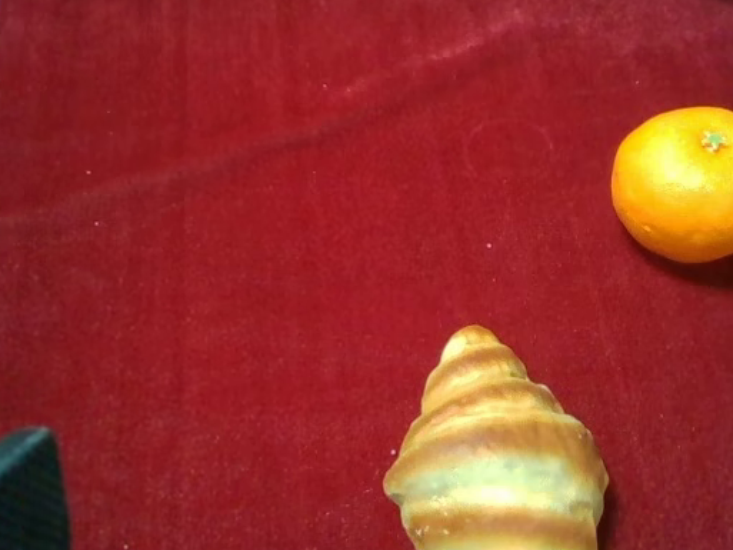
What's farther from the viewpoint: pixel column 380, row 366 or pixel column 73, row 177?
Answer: Pixel column 73, row 177 is deeper.
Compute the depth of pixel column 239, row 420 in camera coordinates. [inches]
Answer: Looks like 15.2 inches.
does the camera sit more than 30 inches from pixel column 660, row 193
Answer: Nope.
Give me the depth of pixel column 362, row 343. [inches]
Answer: 15.9 inches.
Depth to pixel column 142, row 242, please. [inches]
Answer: It's about 17.2 inches away.
